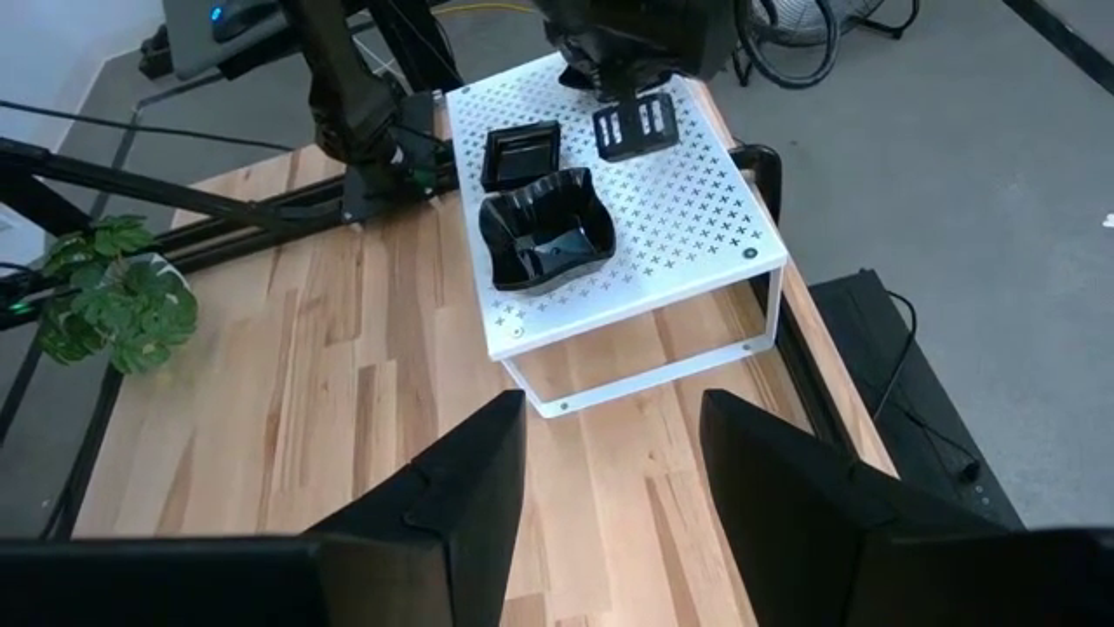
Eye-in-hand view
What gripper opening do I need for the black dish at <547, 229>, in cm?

Approximately 8.6 cm.

